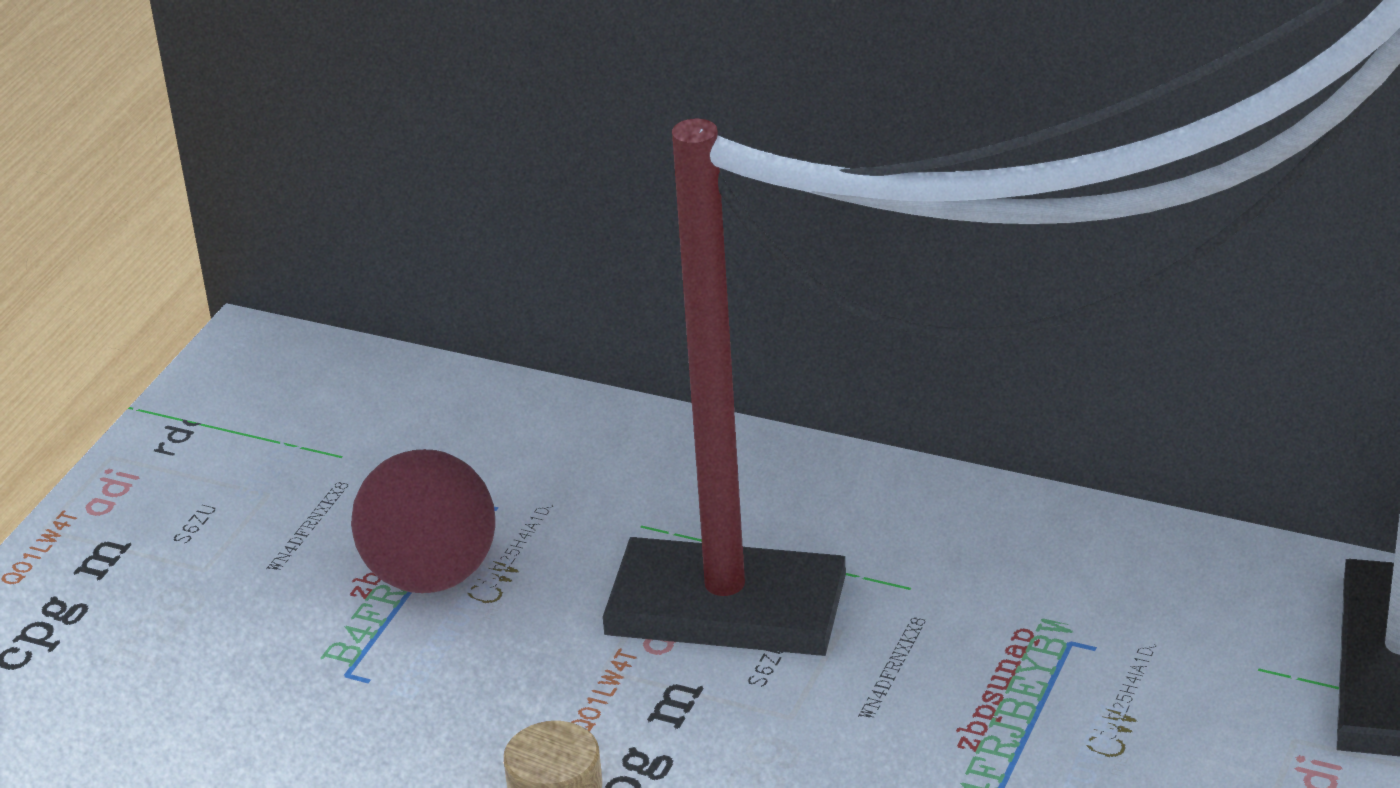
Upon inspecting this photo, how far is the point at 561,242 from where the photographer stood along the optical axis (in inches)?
56.75

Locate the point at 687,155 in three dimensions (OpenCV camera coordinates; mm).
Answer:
(-5, -97, 1185)

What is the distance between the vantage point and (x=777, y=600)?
1.322m

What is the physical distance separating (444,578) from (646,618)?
0.314 feet

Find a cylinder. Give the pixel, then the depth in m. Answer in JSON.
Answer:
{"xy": [553, 757], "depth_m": 1.239}

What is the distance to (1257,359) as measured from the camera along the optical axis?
51.74 inches

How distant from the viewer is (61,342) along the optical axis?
3049 millimetres

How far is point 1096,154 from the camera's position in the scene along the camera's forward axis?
1.157 meters

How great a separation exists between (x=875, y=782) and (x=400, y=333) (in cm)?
41.2

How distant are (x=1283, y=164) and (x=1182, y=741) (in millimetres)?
252

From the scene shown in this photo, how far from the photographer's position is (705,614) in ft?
4.320

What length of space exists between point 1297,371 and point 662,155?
0.313 meters

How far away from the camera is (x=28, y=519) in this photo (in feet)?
4.671

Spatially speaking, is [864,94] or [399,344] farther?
[399,344]

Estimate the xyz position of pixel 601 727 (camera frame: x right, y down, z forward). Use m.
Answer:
(-0.043, 0.147, 1.283)

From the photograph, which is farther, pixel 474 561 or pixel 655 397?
pixel 655 397

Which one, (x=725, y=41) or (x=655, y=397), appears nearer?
(x=725, y=41)

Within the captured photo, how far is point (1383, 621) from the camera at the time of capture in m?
1.288
